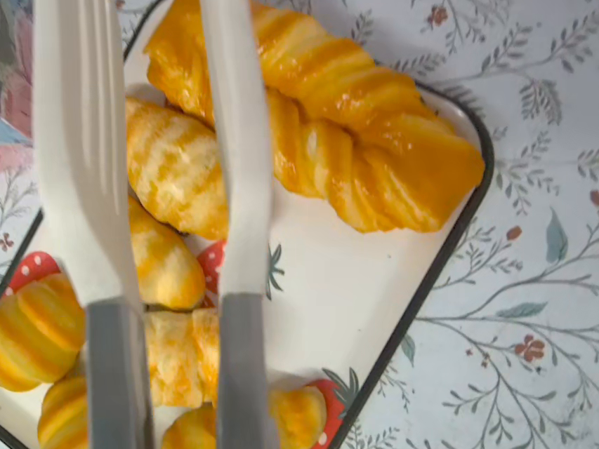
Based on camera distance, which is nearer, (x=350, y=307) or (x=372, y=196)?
(x=372, y=196)

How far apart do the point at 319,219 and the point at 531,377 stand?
16.0cm

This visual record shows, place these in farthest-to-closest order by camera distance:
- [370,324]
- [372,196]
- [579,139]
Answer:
[579,139] > [370,324] > [372,196]

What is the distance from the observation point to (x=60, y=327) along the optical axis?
0.981 ft

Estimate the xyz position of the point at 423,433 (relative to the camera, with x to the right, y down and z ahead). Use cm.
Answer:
(7.8, 12.8, 32.5)

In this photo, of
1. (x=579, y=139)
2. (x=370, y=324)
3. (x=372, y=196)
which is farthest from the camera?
(x=579, y=139)

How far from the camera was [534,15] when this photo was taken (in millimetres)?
370

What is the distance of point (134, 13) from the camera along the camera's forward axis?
0.38 meters

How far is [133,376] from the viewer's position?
65 mm

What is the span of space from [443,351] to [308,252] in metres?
0.10

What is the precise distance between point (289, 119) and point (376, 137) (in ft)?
0.18

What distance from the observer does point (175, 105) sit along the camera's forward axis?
0.34 m

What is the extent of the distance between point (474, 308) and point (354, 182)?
0.11m

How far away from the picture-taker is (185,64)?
1.054 feet

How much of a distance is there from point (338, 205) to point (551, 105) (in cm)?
15.5

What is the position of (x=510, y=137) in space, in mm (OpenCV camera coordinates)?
(132, -51, 357)

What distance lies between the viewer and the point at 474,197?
33.4cm

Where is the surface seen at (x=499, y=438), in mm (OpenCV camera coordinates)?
(122, 127, 325)

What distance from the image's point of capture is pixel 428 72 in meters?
0.36

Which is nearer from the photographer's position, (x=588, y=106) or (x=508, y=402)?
(x=508, y=402)

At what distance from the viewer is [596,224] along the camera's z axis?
347mm

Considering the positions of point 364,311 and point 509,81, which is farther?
point 509,81

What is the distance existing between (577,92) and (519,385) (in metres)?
0.18
